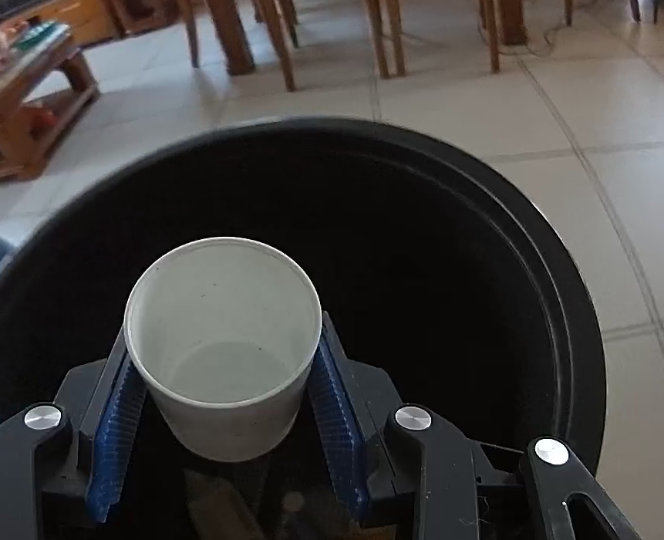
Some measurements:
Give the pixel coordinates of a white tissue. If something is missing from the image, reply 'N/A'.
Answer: N/A
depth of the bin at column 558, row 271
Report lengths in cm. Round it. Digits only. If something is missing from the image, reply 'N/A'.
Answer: 18
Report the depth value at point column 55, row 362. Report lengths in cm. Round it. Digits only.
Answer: 24
